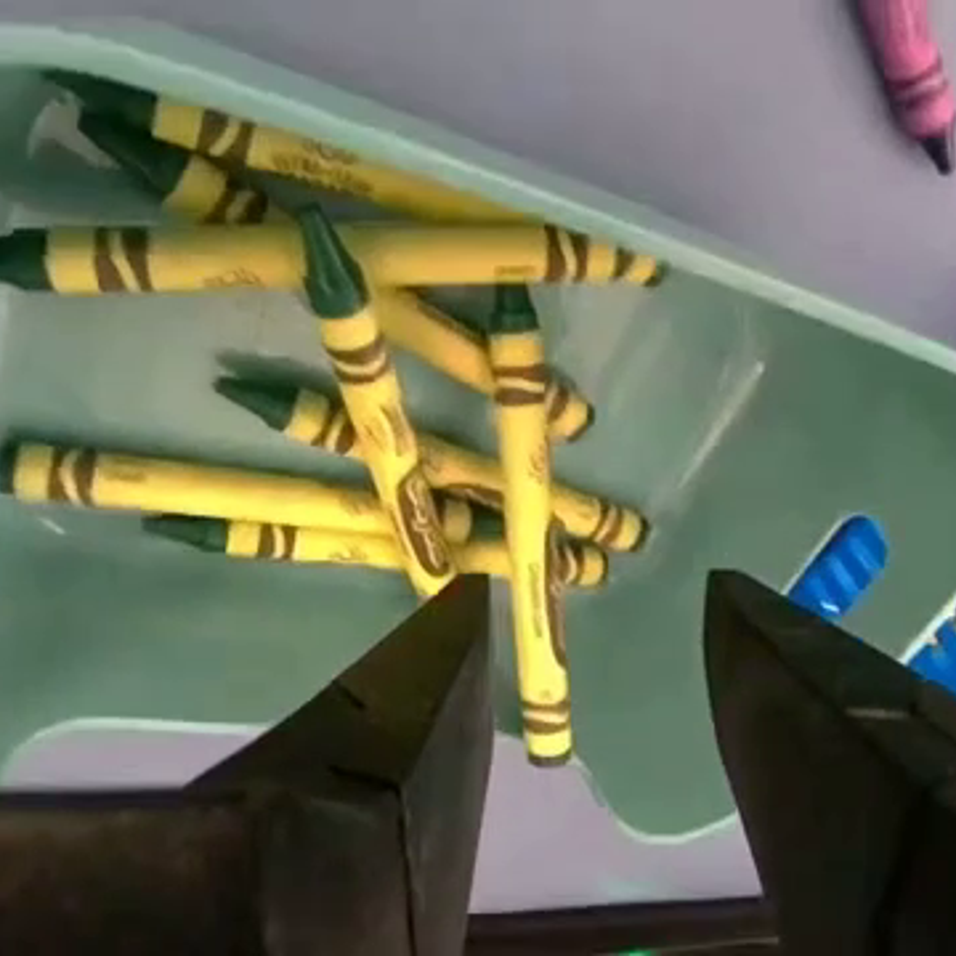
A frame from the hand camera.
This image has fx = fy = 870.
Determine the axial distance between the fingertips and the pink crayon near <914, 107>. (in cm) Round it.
Still 6 cm.
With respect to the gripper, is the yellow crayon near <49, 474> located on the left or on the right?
Pretty sure it's left.
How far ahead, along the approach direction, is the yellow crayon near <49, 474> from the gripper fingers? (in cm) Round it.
Still 4 cm.
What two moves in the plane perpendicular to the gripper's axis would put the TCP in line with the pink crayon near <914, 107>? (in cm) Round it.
Move 5 cm right and 6 cm up.
